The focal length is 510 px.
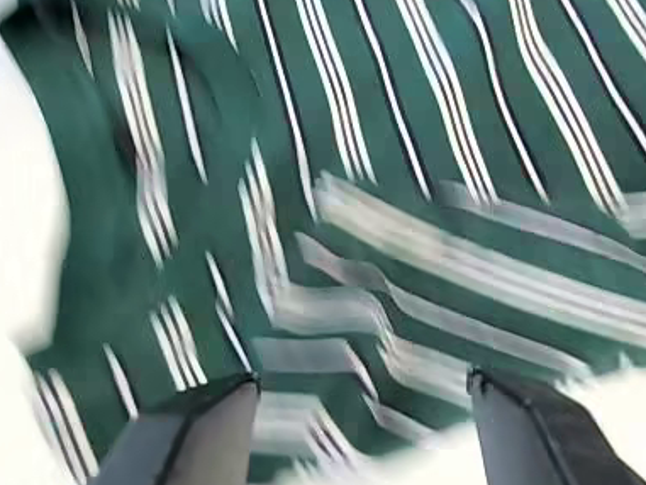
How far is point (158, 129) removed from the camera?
241 mm

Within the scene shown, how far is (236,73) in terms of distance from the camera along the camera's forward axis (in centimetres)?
24.7

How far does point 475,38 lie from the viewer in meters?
0.221

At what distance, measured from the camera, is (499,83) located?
210 mm

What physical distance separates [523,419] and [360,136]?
0.537ft

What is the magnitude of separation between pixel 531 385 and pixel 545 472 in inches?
0.70

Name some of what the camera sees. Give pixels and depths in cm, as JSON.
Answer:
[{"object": "striped cloth", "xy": [521, 134], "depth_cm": 19.8}]

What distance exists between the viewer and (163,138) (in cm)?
23.8

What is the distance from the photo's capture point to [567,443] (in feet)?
0.199

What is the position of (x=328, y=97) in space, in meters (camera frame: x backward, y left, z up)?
(-0.229, -0.003, 0.060)

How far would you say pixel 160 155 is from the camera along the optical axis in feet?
0.772

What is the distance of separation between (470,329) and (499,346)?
0.039ft

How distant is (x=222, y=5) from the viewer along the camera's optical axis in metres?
0.264

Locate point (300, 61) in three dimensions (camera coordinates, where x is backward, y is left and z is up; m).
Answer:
(-0.240, 0.008, 0.077)

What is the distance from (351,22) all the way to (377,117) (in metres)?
0.051
